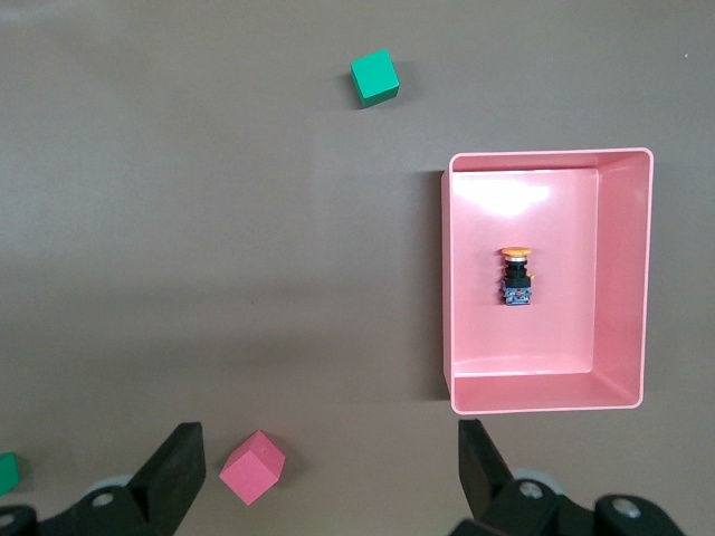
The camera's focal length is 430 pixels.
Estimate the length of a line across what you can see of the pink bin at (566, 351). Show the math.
Real span: about 32.6 cm
Edge pixels: (547, 151), (549, 409)
Apparent span = sqrt((549 - 547)^2 + (409 - 151)^2) = 258 px
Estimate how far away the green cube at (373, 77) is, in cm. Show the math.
Real span: about 5.2 cm
Edge pixels: (355, 84), (394, 71)
Apparent span = sqrt((394 - 355)^2 + (84 - 71)^2) = 41 px
Depth = focal length * real span / apparent span = 430 * 5.2 / 41 = 54.5 cm
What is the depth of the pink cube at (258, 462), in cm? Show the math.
Real span: about 8.0 cm
Edge pixels: (232, 488), (275, 447)
Apparent span = sqrt((275 - 232)^2 + (488 - 447)^2) = 59 px
Depth = focal length * real span / apparent span = 430 * 8.0 / 59 = 58.3 cm
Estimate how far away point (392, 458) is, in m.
0.658
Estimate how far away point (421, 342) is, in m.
0.636
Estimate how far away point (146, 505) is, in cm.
11.2
